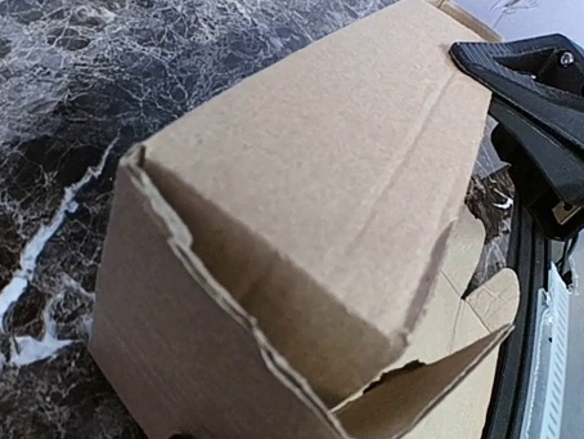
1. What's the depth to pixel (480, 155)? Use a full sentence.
Pixel (480, 155) is at a depth of 15.7 inches.
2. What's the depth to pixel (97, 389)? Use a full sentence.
Pixel (97, 389) is at a depth of 4.7 inches.
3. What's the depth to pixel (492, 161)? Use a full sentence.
Pixel (492, 161) is at a depth of 16.2 inches.
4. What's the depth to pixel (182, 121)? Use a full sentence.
Pixel (182, 121) is at a depth of 2.8 inches.
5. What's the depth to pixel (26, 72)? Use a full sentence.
Pixel (26, 72) is at a depth of 5.7 inches.
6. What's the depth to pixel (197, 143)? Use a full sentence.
Pixel (197, 143) is at a depth of 2.8 inches.
